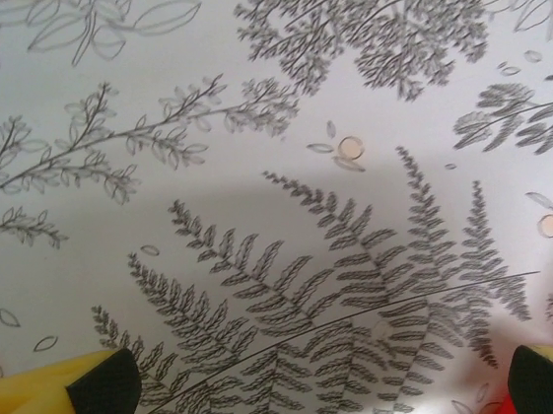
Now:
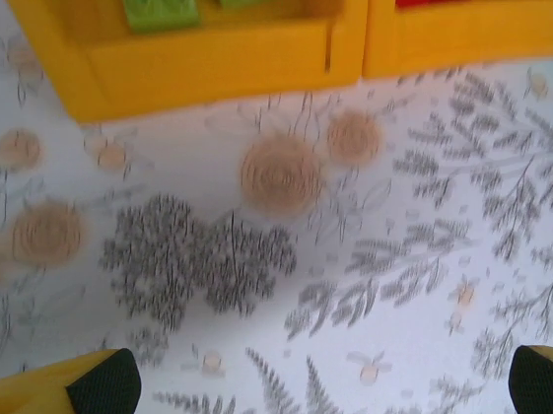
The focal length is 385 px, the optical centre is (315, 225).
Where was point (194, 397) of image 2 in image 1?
[318, 193]
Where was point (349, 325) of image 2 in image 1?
[538, 153]
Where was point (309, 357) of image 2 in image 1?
[477, 181]
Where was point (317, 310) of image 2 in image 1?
[500, 121]
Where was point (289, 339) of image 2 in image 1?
[456, 149]
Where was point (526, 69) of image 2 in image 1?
out of view
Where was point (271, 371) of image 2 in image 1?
[425, 186]
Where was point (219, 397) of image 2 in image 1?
[350, 202]
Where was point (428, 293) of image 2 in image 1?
out of view
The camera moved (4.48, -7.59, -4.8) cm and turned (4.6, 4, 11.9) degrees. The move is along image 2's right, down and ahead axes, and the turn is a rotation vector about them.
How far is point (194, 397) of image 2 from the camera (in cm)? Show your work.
Match in image 1: (318, 193)
Lens distortion: small
With the camera's turn undone = (318, 193) rotated by (-4.6, -4, -11.9) degrees = (288, 227)
Shift in y = 227 − 397 = -170 px
Pixels from centre = 227 − 225 = 2 px
Depth = (focal length × move down − pixels from centre × move ahead) ÷ shift = (385 × (-7.59) − 2 × (-4.8)) ÷ (-170) = (-2922.15 − (-9.6)) ÷ (-170) = -2912.55 ÷ (-170) = 17.1 cm
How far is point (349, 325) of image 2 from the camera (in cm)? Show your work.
Match in image 1: (538, 153)
Lens distortion: small
With the camera's turn undone = (538, 153) rotated by (-4.6, -4, -11.9) degrees = (485, 147)
Shift in y = 147 − 325 = -178 px
Pixels from centre = 147 − 225 = -78 px
Depth = (focal length × move down − pixels from centre × move ahead) ÷ shift = (385 × (-7.59) − (-78) × (-4.8)) ÷ (-178) = (-2922.15 − 374.4) ÷ (-178) = -3296.55 ÷ (-178) = 18.5 cm
